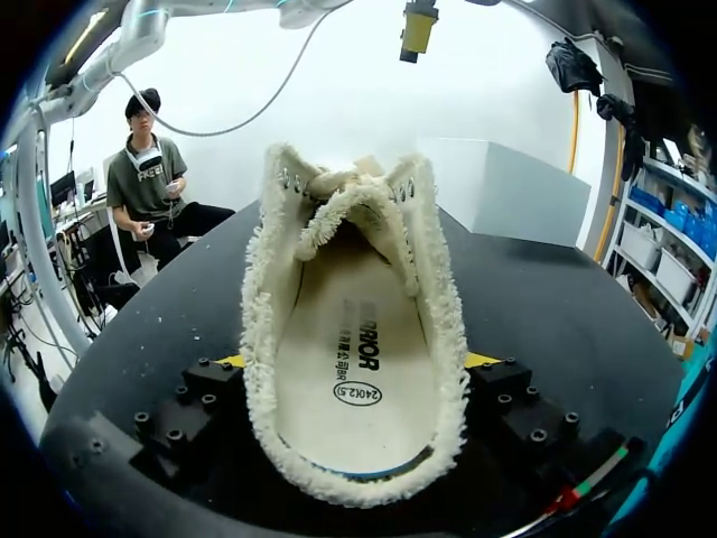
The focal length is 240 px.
Query: Which has more distance from the camera: the point at (359, 117) or the point at (404, 247)?
Result: Of the point at (404, 247) and the point at (359, 117), the more distant from the viewpoint is the point at (359, 117).
Query: I'd like the distance from the camera to the point at (452, 230).
Result: Measured from the camera, the point at (452, 230) is 12.8 inches away.
Query: Camera distance of the point at (290, 351)?
Result: From the viewpoint of this photo, the point at (290, 351) is 3.7 inches away.
Query: Is the point at (472, 186) farther from the camera than the point at (271, 150), or is it the other way around?
Result: Comparing the point at (472, 186) with the point at (271, 150), the object at greater depth is the point at (472, 186).
Query: How far away from the viewer does the point at (368, 85) sit?
Result: The estimated depth of the point at (368, 85) from the camera is 45.9 inches.
Query: How far is the point at (271, 150) located from the point at (404, 247)?
Result: The point at (404, 247) lies at a distance from the point at (271, 150) of about 3.1 inches.
Query: How far off is the point at (472, 186) from the point at (359, 117)?
Result: The distance of the point at (359, 117) from the point at (472, 186) is about 50.4 inches.
